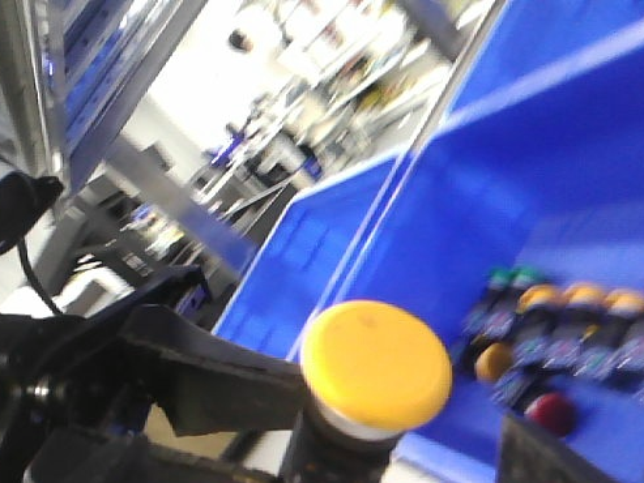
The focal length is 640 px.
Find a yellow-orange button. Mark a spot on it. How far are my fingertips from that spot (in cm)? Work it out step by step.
Where the fingertips would meet: pixel (323, 473), depth ~ 11.7 cm
Yellow-orange button: pixel (374, 362), depth ~ 15.1 cm
Ahead = object depth - fingertip depth = 15.1 - 11.7 = 3.4 cm
Right of the fingertips ~ 1.2 cm
Down from the fingertips ~ -1.7 cm
Total distance = sqrt(ahead**2 + right**2 + down**2) = sqrt(3.4**2 + 1.2**2 + (-1.7)**2) = 4.0 cm
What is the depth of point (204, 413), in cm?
20.0
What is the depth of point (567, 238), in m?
0.608
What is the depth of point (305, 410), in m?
0.165
